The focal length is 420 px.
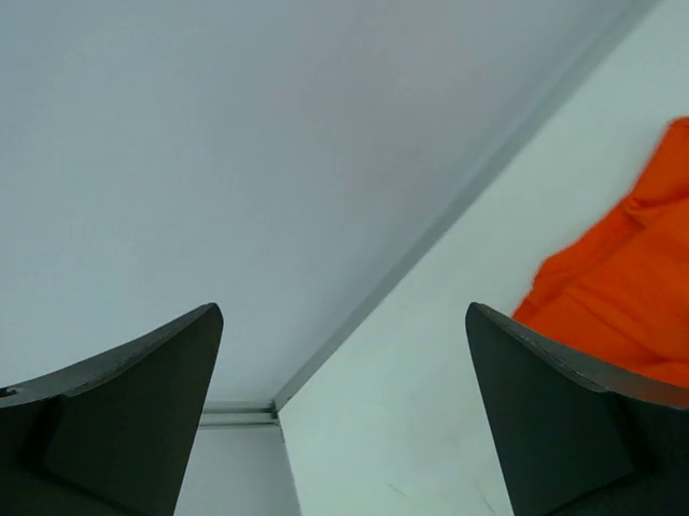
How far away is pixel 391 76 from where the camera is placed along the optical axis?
0.320 m

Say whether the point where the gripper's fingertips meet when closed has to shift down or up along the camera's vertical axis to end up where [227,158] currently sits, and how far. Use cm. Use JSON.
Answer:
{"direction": "up", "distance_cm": 10.0}

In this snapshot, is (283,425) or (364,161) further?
(283,425)

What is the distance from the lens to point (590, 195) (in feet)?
1.076

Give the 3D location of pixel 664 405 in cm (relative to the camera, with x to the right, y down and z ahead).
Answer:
(4.7, 2.1, 6.2)

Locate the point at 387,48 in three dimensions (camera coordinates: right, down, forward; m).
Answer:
(0.029, -0.156, 0.303)

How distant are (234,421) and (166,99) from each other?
48.4 centimetres

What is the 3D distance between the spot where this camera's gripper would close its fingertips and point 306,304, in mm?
350

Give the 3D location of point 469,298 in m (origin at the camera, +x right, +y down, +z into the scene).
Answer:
(0.115, 0.031, 0.398)

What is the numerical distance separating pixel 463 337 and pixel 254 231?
21.7 centimetres

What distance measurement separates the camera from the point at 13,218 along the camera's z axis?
30.8cm

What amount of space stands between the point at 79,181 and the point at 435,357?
13.30 inches

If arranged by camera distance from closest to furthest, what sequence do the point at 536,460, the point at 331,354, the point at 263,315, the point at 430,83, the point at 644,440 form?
the point at 644,440 → the point at 536,460 → the point at 430,83 → the point at 263,315 → the point at 331,354

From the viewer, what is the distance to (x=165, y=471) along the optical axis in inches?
4.16

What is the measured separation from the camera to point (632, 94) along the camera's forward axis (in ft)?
1.045

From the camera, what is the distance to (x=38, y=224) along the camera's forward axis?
1.043 feet

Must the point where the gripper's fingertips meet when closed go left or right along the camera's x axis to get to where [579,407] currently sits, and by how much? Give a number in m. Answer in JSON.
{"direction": "right", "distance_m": 0.045}

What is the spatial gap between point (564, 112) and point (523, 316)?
18.1 cm

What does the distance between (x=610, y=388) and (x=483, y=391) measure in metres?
0.061

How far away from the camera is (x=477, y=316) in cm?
14.1

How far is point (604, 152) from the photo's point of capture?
326 millimetres

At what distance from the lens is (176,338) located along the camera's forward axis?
112mm

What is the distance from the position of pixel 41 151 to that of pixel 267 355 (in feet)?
1.144

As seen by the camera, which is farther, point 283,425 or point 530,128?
point 283,425

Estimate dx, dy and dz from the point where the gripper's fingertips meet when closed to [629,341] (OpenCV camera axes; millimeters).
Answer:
(188, 34, 127)

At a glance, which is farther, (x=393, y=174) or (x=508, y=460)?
(x=393, y=174)

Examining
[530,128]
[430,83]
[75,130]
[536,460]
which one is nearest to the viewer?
[536,460]
